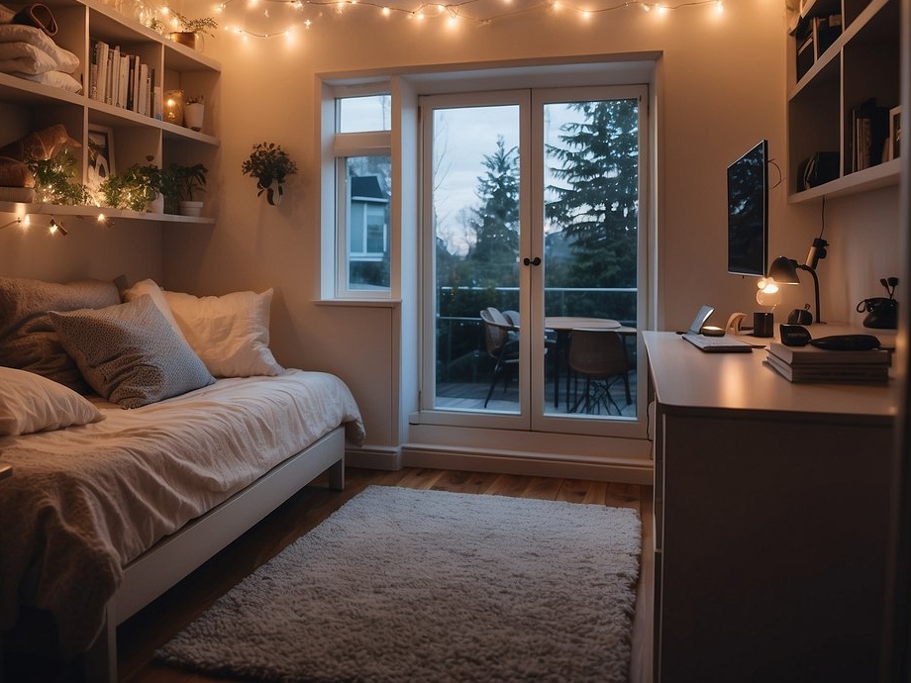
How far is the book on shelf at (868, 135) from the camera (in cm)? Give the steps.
Edge pixels: (870, 98), (869, 167)
True size ≈ 20.5 cm
Size in the image = √((870 − 869)² + (167 − 98)²) = 69 px
Focal length ≈ 800 px
Depth = focal length × true size ÷ size in the image = 800 × 20.5 ÷ 69 = 237.7 cm
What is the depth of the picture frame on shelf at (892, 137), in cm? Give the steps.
Edge pixels: (898, 106), (891, 160)
True size ≈ 14.8 cm
Size in the image = √((898 − 891)² + (160 − 106)²) = 54 px
Depth = focal length × true size ÷ size in the image = 800 × 14.8 ÷ 54 = 219.3 cm
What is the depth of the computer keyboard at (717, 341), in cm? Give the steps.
Edge pixels: (683, 340), (752, 345)
True size ≈ 22.8 cm
Size in the image = √((752 − 683)² + (345 − 340)²) = 69 px
Depth = focal length × true size ÷ size in the image = 800 × 22.8 ÷ 69 = 264.3 cm
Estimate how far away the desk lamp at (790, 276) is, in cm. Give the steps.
Edge pixels: (819, 236), (819, 323)
True size ≈ 28.1 cm
Size in the image = 323 − 236 = 87 px
Depth = focal length × true size ÷ size in the image = 800 × 28.1 ÷ 87 = 258.4 cm
